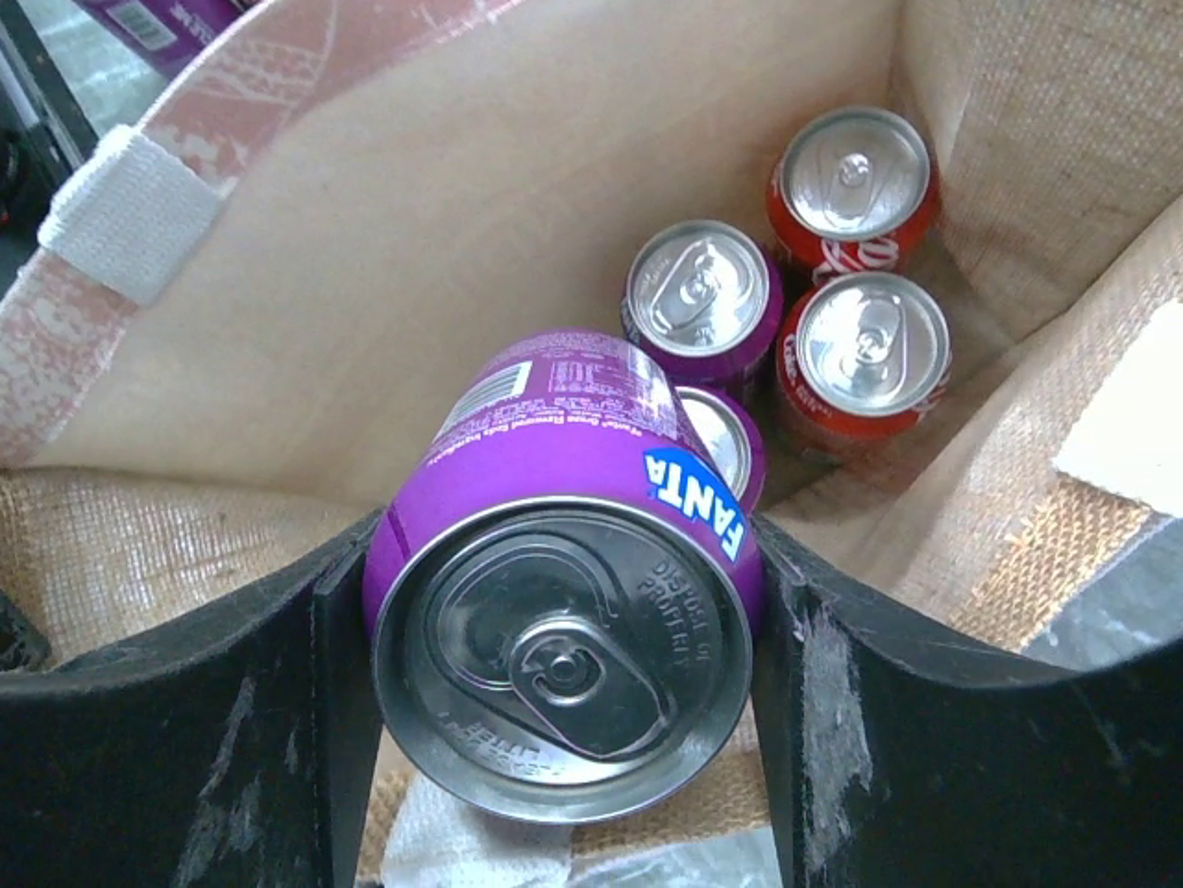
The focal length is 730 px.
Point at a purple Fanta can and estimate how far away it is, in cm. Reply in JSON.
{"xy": [564, 587], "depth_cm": 10.2}
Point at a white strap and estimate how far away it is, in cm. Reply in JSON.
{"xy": [130, 217], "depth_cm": 18.9}
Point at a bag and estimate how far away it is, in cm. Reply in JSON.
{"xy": [433, 180], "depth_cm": 24.2}
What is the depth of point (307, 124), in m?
0.20
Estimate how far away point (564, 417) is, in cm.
11.3
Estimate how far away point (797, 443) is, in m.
0.33
